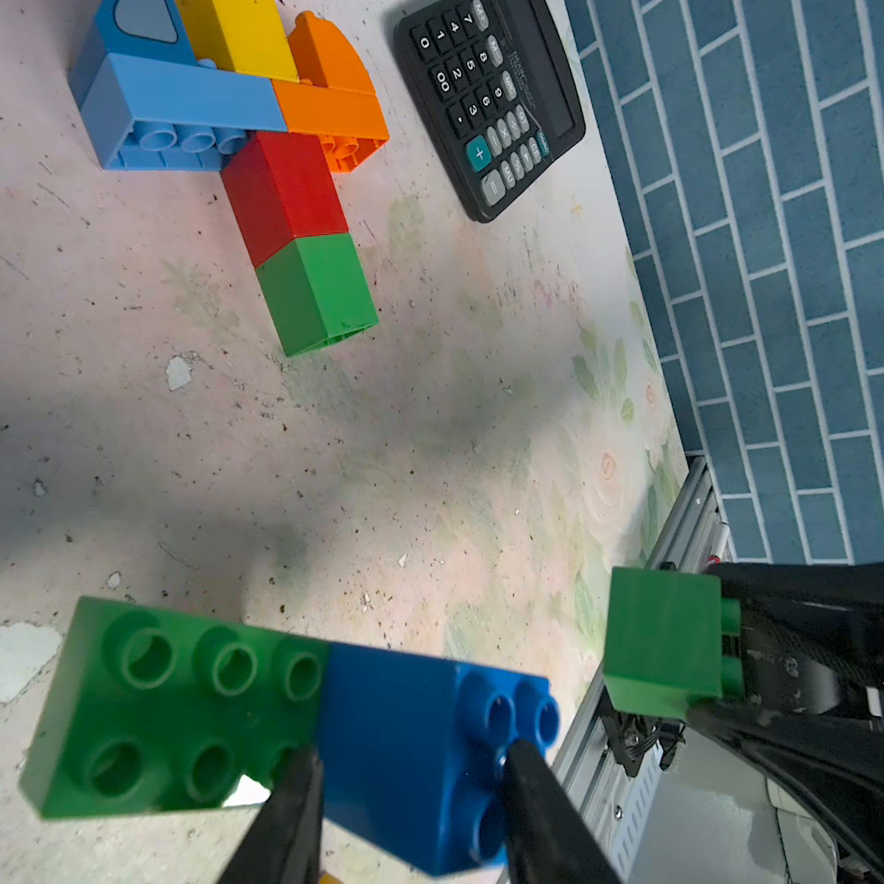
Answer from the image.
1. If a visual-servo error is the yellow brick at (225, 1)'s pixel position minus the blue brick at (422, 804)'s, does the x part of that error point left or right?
left
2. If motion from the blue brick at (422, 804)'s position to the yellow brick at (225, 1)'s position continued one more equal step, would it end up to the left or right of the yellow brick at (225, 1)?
left
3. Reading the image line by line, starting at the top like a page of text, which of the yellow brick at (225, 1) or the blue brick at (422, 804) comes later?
the blue brick
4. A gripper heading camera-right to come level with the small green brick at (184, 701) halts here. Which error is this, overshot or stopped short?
overshot
